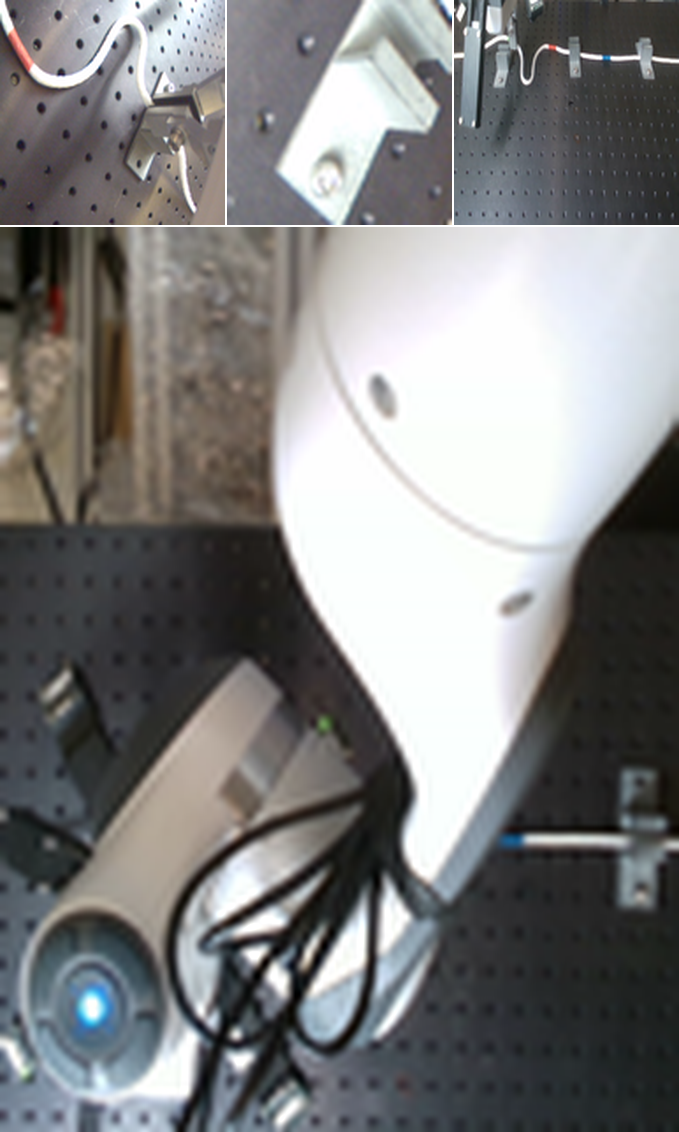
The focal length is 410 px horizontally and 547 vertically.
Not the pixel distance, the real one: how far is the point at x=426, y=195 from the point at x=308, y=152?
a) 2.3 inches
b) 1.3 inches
a)
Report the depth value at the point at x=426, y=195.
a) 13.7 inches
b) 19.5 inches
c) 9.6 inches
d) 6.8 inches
d)
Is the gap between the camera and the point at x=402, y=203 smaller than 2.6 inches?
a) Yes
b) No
b)
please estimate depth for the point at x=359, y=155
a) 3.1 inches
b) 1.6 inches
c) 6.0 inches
c)
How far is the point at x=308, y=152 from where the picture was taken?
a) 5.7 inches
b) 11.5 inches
a)
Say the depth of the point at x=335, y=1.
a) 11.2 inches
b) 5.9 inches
b)
